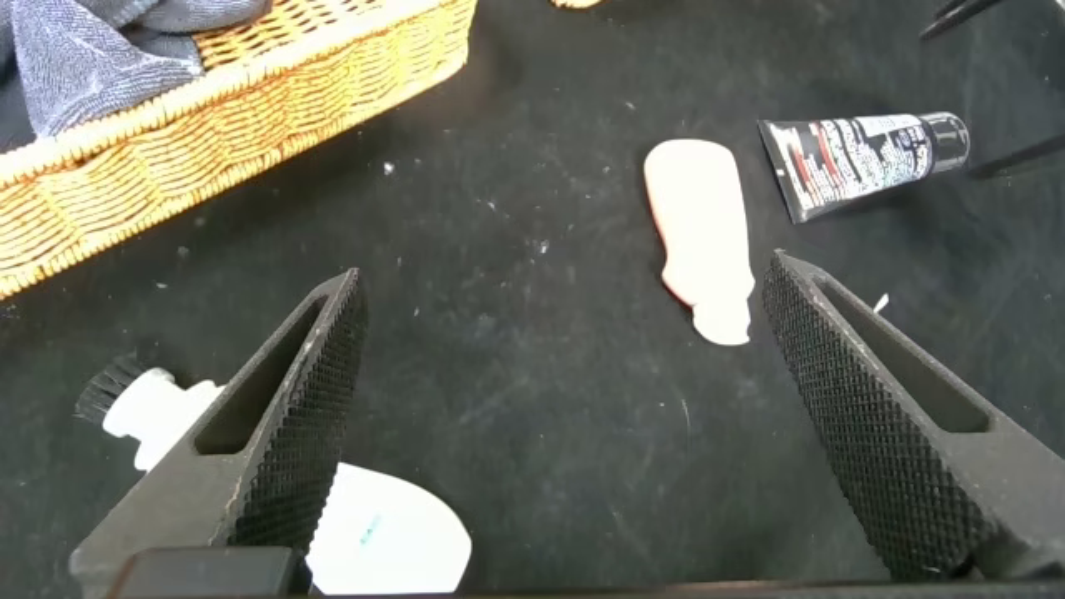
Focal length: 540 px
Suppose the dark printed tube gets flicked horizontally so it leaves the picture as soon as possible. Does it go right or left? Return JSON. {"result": "right"}
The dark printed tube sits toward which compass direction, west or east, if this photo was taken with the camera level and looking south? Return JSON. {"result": "west"}
